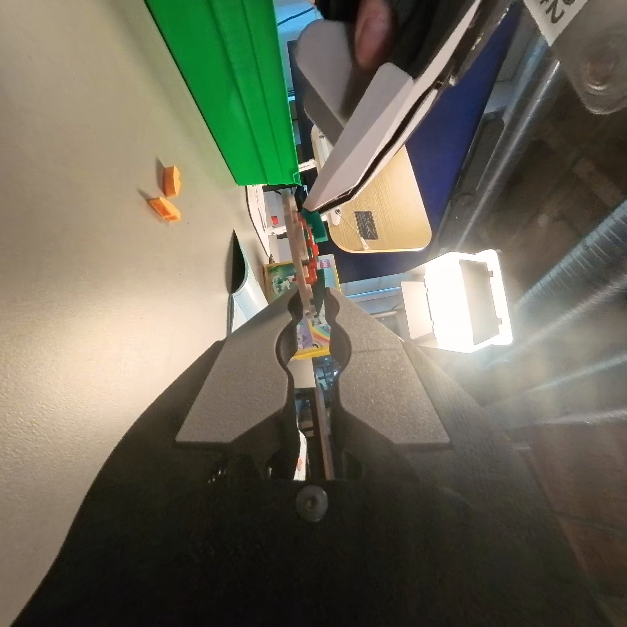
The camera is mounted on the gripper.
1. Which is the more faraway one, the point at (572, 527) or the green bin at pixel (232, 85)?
The point at (572, 527)
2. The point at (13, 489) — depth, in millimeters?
About 79 mm
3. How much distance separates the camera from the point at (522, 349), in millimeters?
About 2776 mm
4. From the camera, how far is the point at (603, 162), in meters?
About 2.099 m
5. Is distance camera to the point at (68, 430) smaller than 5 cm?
No
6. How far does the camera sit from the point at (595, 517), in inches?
About 106.7 in
